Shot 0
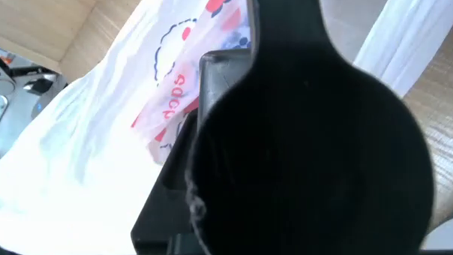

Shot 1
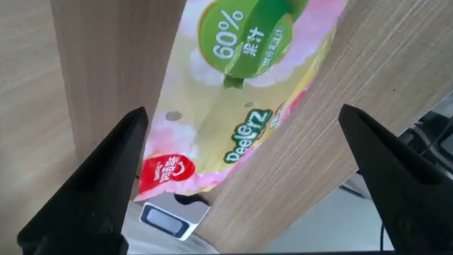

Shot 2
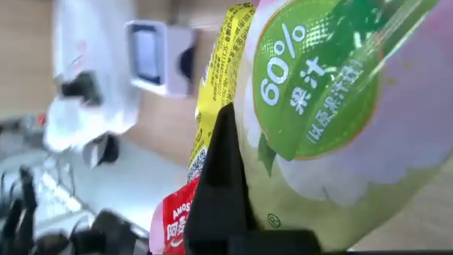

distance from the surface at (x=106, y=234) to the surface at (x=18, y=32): 24.9 inches
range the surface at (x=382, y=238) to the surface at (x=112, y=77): 19.6 inches
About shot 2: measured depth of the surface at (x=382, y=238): 11.1 inches
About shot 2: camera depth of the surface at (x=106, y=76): 18.4 inches
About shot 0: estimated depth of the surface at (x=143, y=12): 7.5 inches
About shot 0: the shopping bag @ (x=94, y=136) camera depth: 7.8 inches
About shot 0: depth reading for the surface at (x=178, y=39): 8.5 inches
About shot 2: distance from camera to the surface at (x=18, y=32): 27.4 inches
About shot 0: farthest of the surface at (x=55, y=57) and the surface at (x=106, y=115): the surface at (x=55, y=57)
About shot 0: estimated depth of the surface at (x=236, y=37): 9.9 inches
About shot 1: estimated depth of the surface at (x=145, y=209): 19.3 inches
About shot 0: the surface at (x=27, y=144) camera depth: 7.3 inches
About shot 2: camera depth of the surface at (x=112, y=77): 18.4 inches
